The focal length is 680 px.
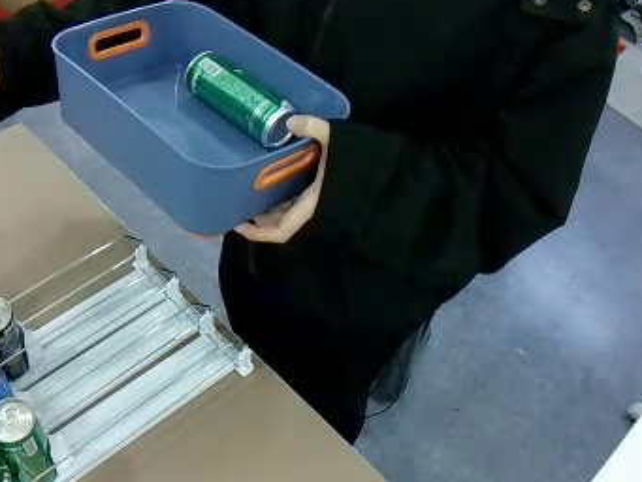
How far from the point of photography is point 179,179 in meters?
0.586

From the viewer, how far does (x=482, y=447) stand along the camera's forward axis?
179.9cm

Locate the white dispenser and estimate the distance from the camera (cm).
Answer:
(117, 339), 85.5 cm

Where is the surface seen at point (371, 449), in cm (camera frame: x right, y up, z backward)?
(13.9, -55.2, -175.4)

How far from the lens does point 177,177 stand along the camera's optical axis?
1.935 ft

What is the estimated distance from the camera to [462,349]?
6.605 feet

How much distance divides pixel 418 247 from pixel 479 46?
213mm

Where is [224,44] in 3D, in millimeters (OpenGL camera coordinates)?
(-105, 223, -740)

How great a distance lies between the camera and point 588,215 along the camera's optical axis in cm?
252.7

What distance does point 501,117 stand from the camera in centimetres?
68.1

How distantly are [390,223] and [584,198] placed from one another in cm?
218.4

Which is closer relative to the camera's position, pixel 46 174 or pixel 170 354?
pixel 170 354

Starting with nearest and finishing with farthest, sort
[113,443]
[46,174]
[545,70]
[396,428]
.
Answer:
[545,70] < [113,443] < [46,174] < [396,428]

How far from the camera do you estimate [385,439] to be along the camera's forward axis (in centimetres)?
177.7

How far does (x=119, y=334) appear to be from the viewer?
0.861 metres

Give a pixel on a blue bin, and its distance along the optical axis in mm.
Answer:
(164, 151), 582 mm

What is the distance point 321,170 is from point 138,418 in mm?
387

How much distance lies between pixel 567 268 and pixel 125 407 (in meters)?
1.890

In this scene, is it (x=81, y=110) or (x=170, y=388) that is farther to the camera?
(x=170, y=388)
